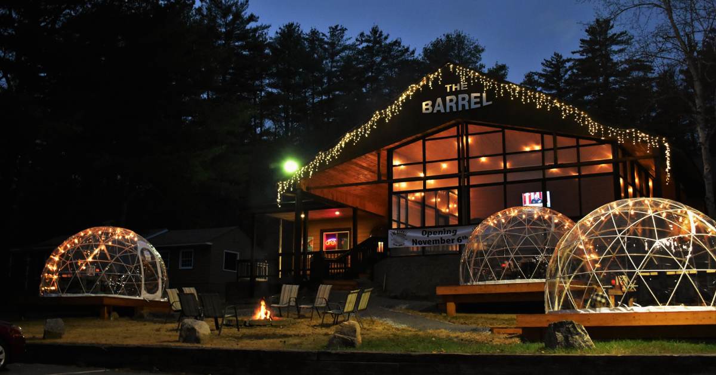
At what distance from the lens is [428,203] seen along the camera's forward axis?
936 inches

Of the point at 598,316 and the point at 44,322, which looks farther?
the point at 44,322

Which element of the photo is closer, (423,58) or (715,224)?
(715,224)

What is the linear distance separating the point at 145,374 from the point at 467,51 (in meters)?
46.8

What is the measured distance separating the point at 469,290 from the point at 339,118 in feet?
99.4

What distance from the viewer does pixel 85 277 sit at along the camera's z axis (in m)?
17.1

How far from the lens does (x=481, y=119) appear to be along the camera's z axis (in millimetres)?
21969

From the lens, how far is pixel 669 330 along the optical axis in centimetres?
925

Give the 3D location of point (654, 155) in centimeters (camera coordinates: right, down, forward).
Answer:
(840, -90, 1873)

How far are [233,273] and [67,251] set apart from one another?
14.6 metres

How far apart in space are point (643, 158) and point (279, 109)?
29753 mm

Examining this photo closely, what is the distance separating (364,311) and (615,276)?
7.41 metres

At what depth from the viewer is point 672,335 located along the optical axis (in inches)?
363

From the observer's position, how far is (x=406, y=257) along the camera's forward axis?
20781mm

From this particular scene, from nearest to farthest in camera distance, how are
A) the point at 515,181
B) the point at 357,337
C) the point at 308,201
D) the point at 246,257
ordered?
1. the point at 357,337
2. the point at 515,181
3. the point at 308,201
4. the point at 246,257

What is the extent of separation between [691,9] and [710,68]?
303cm

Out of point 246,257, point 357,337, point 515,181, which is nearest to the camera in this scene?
point 357,337

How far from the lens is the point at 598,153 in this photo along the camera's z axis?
21.3 meters

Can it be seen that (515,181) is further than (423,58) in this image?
No

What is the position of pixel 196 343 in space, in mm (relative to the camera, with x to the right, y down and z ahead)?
(-2625, 2519, 10711)

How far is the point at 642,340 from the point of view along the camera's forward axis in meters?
9.26

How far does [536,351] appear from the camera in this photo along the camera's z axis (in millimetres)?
8477

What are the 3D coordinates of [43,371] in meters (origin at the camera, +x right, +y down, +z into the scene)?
(-4.43, 2.59, 9.31)
